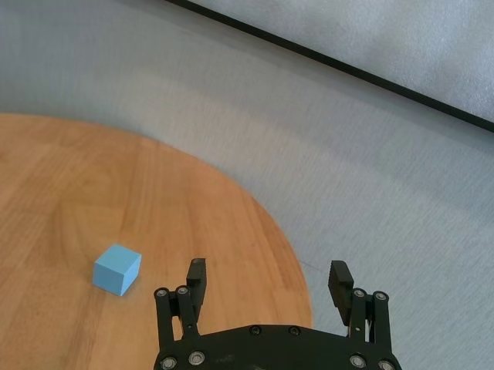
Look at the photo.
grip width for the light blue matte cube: 0.04 meters
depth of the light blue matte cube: 0.27 meters
